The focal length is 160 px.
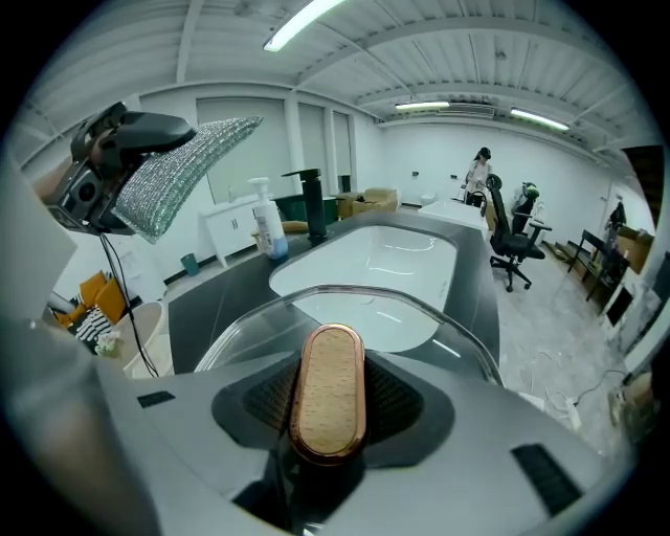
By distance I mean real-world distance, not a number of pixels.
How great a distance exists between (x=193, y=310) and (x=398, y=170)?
5.598 metres

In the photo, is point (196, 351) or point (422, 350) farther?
point (196, 351)

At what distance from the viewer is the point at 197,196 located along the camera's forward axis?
1734 mm

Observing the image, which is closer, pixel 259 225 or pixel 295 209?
pixel 259 225

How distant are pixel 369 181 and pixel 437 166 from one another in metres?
1.997

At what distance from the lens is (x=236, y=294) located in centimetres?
25.1

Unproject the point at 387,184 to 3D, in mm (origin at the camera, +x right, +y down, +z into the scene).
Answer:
(1715, -2947, 4605)

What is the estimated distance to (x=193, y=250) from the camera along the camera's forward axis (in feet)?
6.341

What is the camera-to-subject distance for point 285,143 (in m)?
2.450

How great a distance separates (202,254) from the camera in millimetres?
2057

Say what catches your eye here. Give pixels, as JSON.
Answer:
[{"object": "wooden knob", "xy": [329, 404]}]

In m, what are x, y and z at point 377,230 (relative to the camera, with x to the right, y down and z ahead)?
(0.145, -0.152, 0.523)

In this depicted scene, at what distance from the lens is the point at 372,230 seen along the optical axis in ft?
1.719

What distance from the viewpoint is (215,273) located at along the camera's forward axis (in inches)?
74.94

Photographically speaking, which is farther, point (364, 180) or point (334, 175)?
point (364, 180)

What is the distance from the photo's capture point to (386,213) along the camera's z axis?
65.0cm

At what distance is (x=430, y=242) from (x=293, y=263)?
0.383 metres

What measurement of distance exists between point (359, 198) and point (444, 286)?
3099 mm
